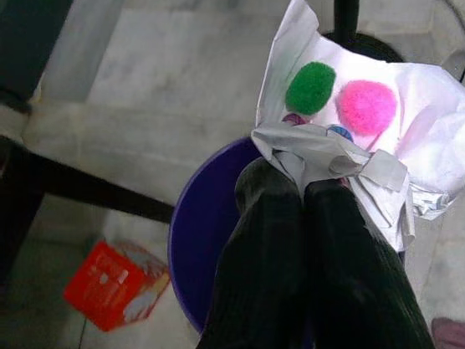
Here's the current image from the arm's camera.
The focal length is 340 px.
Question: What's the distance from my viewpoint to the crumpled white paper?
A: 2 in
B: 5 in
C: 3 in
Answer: B

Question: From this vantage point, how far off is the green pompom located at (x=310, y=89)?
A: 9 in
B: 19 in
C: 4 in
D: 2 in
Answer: C

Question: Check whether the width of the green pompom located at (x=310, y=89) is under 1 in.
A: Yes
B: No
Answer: A

